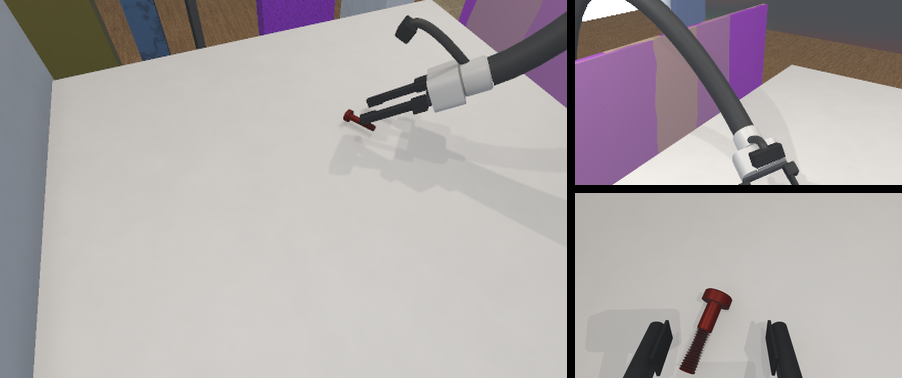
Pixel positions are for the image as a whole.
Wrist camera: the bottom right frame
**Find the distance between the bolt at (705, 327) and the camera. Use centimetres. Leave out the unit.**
14.1

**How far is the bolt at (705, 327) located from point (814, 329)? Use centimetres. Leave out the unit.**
7.7

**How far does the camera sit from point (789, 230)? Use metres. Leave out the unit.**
0.180

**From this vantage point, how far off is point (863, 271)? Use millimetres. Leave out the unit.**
148

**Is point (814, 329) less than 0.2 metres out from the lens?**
Yes

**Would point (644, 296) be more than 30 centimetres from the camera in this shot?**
No

